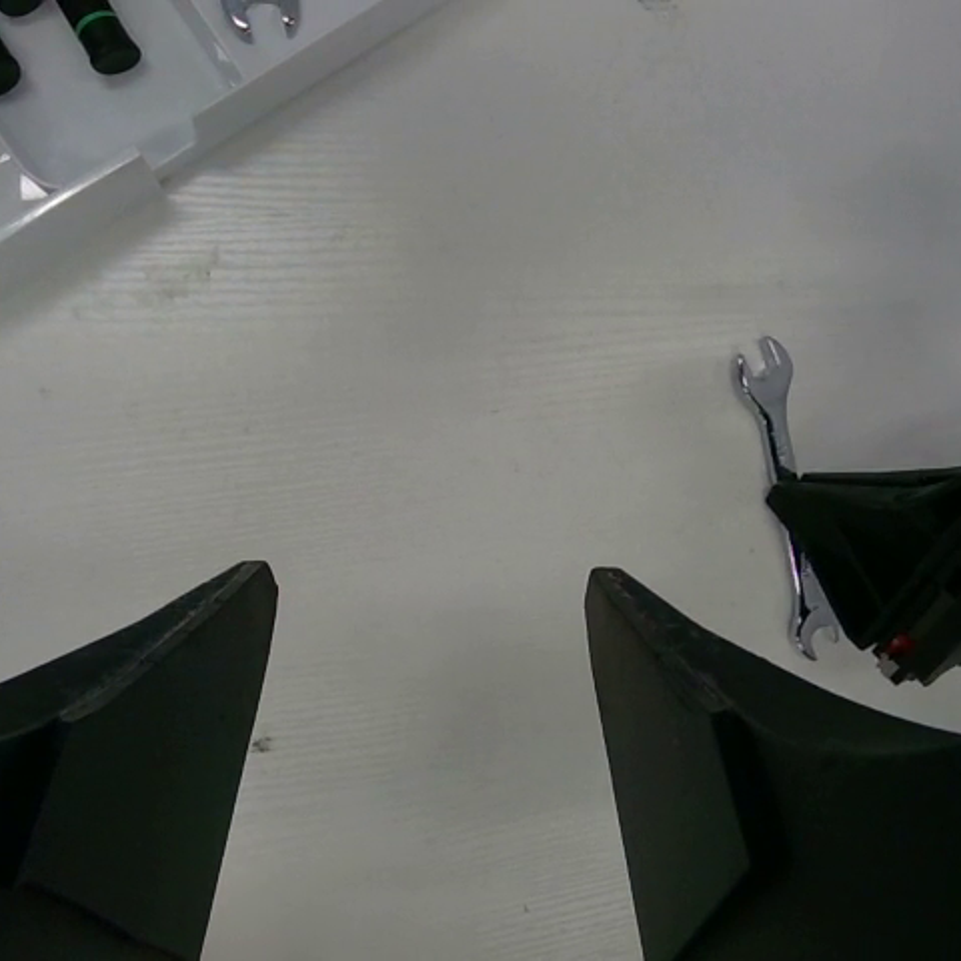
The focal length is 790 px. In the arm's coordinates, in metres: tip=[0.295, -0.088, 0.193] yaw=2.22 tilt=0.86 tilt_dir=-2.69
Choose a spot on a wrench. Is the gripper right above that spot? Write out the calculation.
Wrench: at (761, 389)
Where the gripper would land: (353, 517)
Offset right in the image ≈ 0.183 m
Offset up in the image ≈ 0.056 m
Image right, in the arm's axes = (cos(yaw), sin(yaw)) = (cos(2.22), sin(2.22)) = (-0.605, 0.797)
Image up, in the arm's axes = (-sin(yaw), cos(yaw)) = (-0.797, -0.605)
Move = offset right × image right + offset up × image up = 0.183 × (-0.605, 0.797) + 0.056 × (-0.797, -0.605) = (-0.155, 0.112) m
Target = tip + move = (0.295, -0.088) + (-0.155, 0.112) = (0.140, 0.024) m
Distance to move = √((-0.155)² + 0.112²) = 0.191 m
Lined up (within 0.02 m)? 0.191 ≥ 0.02, so no
